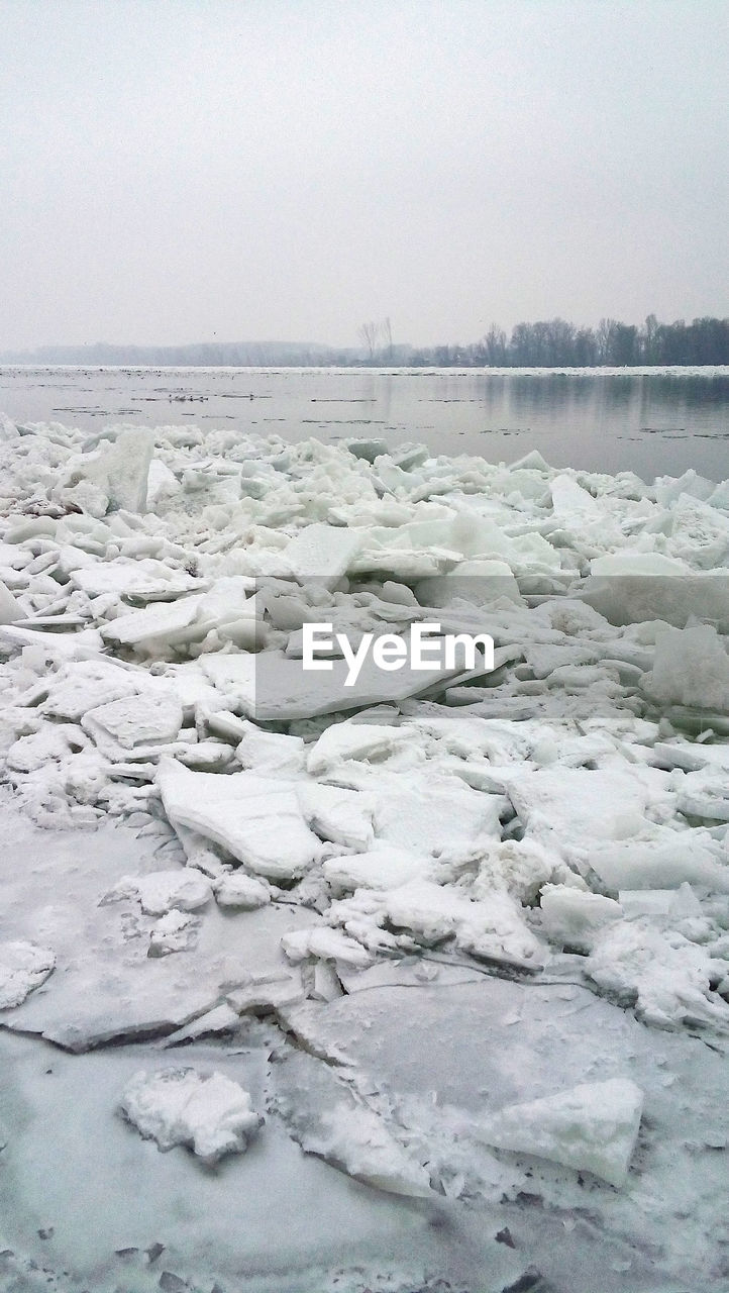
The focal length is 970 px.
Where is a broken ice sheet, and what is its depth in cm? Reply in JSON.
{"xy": [575, 1127], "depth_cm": 191.2}
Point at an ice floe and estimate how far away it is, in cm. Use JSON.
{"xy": [192, 1111], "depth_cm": 198.6}
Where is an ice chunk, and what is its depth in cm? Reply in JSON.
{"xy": [243, 817], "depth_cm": 301.5}
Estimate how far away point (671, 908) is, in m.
2.58
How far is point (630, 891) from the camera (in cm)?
265.6
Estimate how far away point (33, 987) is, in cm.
237.1
